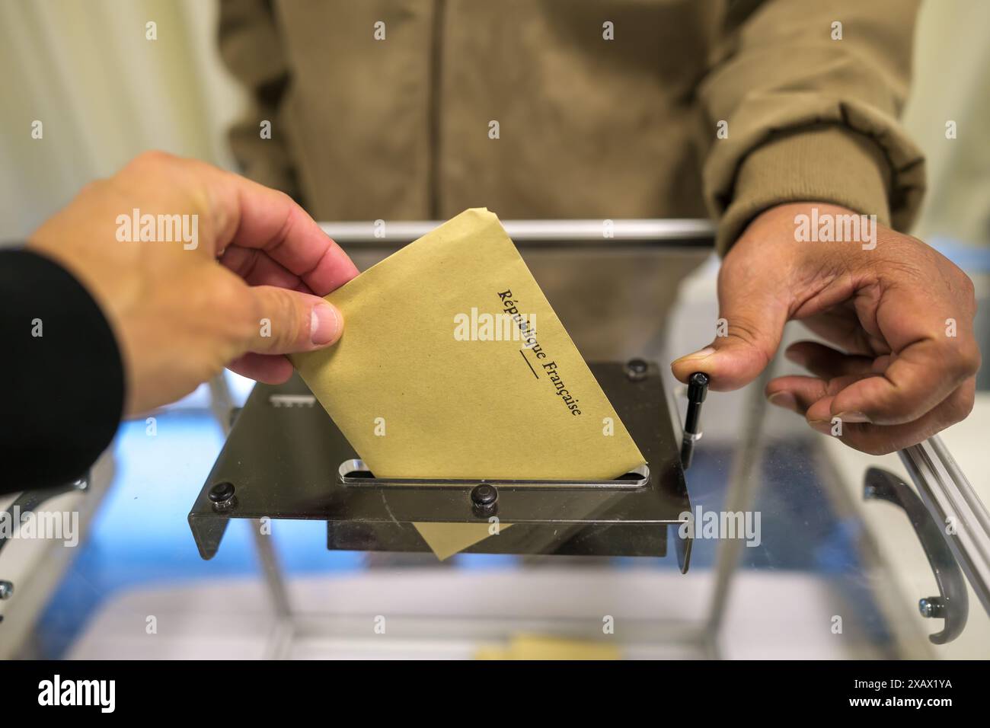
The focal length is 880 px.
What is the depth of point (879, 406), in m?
0.37
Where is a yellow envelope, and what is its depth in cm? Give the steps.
Location: (464, 371)
Edges: (340, 288), (622, 473)
Size in the image = √((622 - 340)² + (473 - 288)²) = 337 px
Actual size ≈ 13.0 cm
Depth = focal length · actual size / size in the image = 880 · 13.0 / 337 = 33.9 cm
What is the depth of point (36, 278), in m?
0.26
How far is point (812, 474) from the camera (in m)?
0.39
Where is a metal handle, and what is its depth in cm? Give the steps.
Location: (933, 550)
Edges: (883, 470), (960, 632)
Size in the image = √((960 - 883)² + (632 - 470)²) = 179 px
Actual size ≈ 7.2 cm
Depth = focal length · actual size / size in the image = 880 · 7.2 / 179 = 35.4 cm
